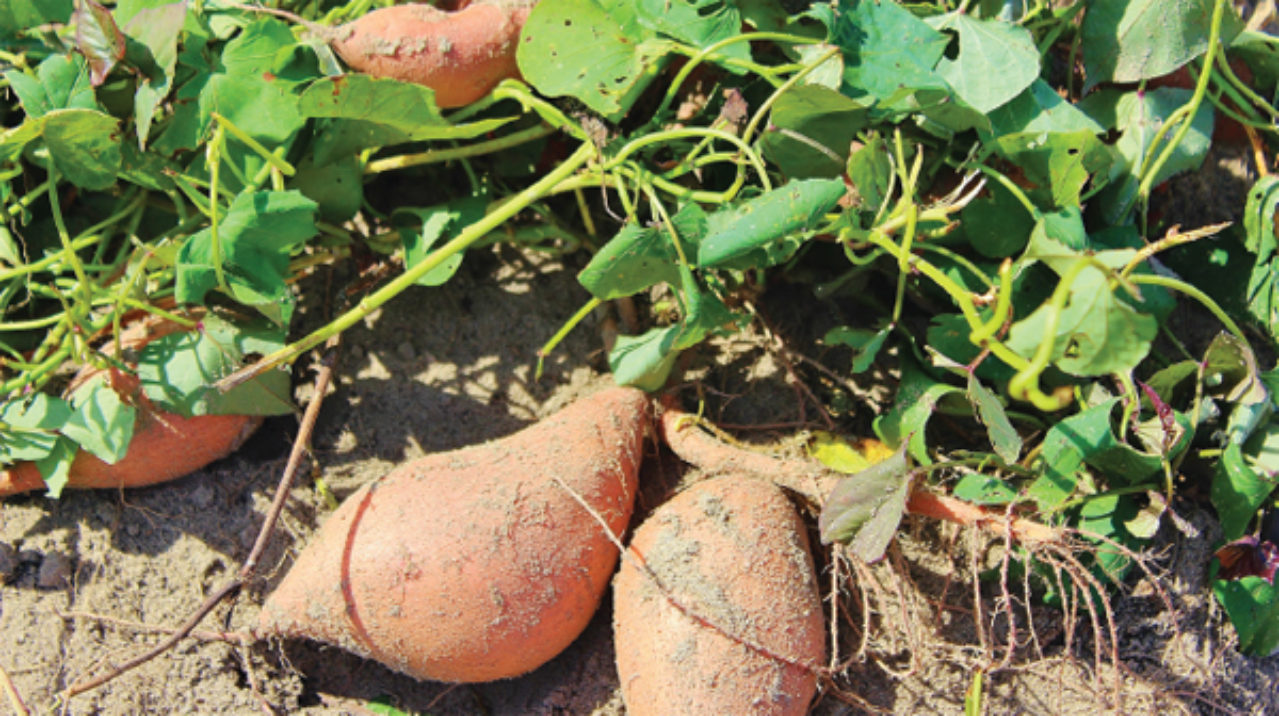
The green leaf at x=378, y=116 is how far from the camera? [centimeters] Roughly 46.5 centimeters.
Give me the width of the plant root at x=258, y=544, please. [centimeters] Somewhere near 0.4 centimeters.
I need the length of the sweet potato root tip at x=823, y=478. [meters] It's about 0.170 meters long.
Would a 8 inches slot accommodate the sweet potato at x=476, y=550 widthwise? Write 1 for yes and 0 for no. 1
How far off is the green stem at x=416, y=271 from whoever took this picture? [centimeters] Approximately 47.9 centimeters.
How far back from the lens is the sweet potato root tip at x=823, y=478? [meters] Maybe 0.483 meters.
